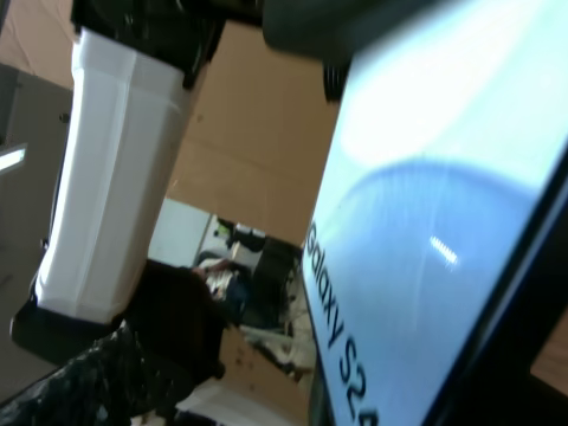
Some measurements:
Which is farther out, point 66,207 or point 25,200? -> Point 25,200.
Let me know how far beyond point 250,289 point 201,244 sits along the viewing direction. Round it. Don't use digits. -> Ninety-one centimetres.
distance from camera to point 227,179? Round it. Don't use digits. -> Ninety-four centimetres.
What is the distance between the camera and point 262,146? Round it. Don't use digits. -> Ninety-two centimetres.
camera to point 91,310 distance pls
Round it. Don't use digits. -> Twenty-six centimetres.
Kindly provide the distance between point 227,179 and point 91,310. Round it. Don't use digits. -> Seventy centimetres.
